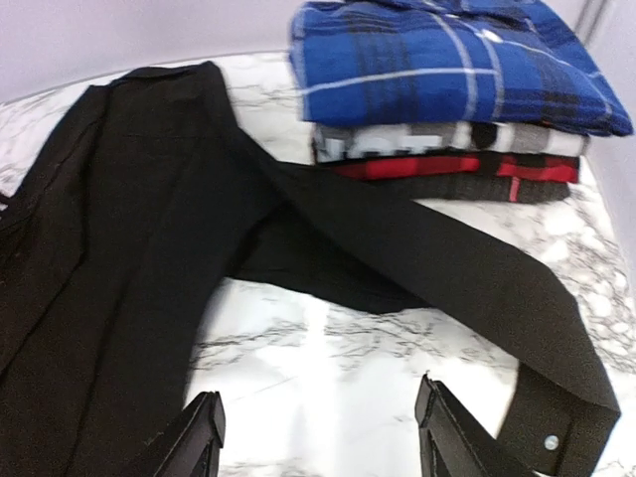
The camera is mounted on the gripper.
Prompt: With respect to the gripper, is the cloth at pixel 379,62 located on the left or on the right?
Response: Right

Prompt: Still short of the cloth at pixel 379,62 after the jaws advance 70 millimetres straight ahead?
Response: Yep

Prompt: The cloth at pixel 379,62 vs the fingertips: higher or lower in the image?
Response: Higher

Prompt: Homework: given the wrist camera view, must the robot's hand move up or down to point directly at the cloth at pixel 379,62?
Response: Up

